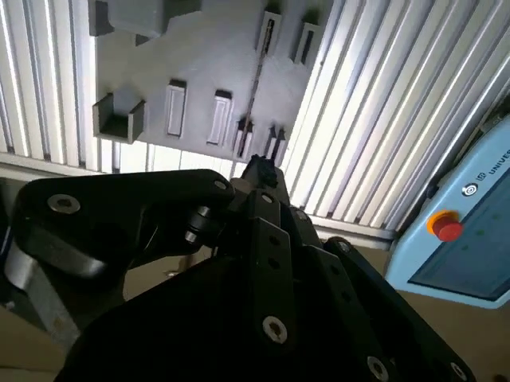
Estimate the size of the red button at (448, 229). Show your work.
Physical span: about 3.0 cm
Opposite edges: (437, 219), (457, 238)
Span in the image = sqrt((457 - 437)^2 + (238 - 219)^2) = 28 px
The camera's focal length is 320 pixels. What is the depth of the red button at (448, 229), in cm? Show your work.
Depth = focal length * physical span / span in the image = 320 * 3.0 / 28 = 34.3 cm
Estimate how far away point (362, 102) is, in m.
0.337
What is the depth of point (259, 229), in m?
0.092
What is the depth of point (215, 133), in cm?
34.0
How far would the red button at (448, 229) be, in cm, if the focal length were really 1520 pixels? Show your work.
Depth = focal length * physical span / span in the image = 1520 * 3.0 / 28 = 162.9 cm
